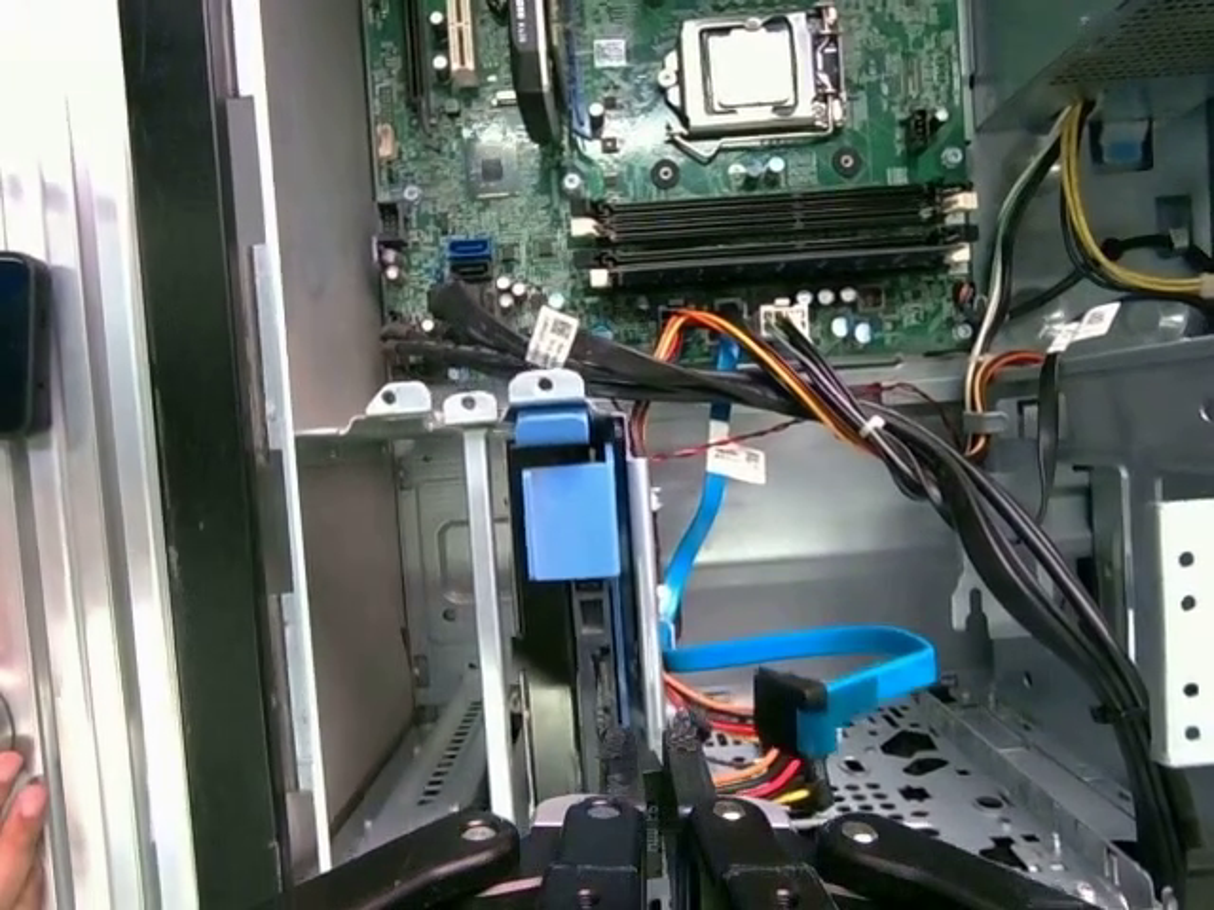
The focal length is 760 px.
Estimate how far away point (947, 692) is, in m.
0.325
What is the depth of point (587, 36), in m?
0.307
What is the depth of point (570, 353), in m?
0.243
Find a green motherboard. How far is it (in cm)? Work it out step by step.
Pixel: (461, 171)
Endpoints: (376, 178), (966, 178)
Apparent size = 966 - 376 = 590 px
Actual size ≈ 24.2 cm
Depth = focal length · actual size / apparent size = 760 · 24.2 / 590 = 31.2 cm
